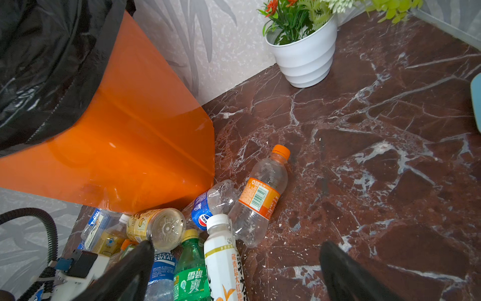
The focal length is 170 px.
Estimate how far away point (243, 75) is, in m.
0.519
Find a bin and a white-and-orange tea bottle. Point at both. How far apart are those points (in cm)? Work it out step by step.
Bin: at (131, 161), depth ≈ 24.1 cm
White-and-orange tea bottle: at (251, 212), depth ≈ 25.0 cm
Difference across the image ≈ 18.6 cm
Depth difference = 25.0 − 24.1 = 0.9 cm
Total distance = √(difference across the image² + depth difference²) = √(18.6² + 0.9²) = 18.6 cm
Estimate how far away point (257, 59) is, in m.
0.493
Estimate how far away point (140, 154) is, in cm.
24.4
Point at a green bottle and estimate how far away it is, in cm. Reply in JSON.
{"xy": [191, 282], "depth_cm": 24.4}
